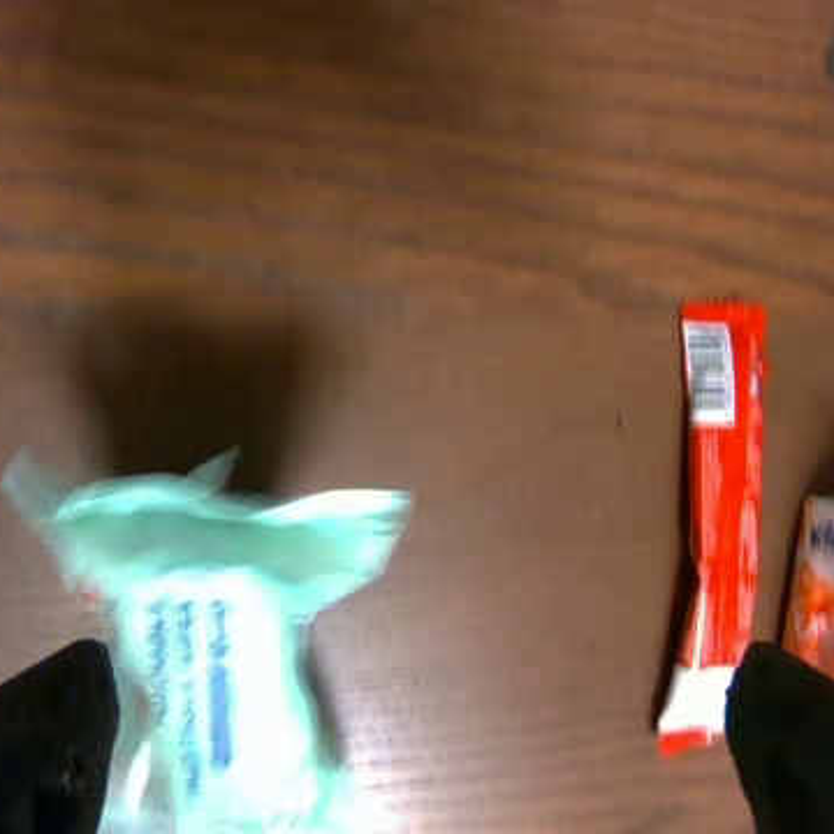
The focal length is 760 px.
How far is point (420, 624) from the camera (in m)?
0.24
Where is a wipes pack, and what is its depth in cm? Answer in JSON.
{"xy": [211, 568], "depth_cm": 13.5}
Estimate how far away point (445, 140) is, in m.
0.22
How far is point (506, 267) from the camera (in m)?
0.23
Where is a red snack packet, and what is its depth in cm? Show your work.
Position in the image: (721, 325)
Edge pixels: (702, 744), (727, 305)
Apparent size = √((727 - 702)² + (744 - 305)²) = 440 px
Actual size ≈ 15.7 cm
Distance = focal length × actual size / apparent size = 760 × 15.7 / 440 = 27.1 cm
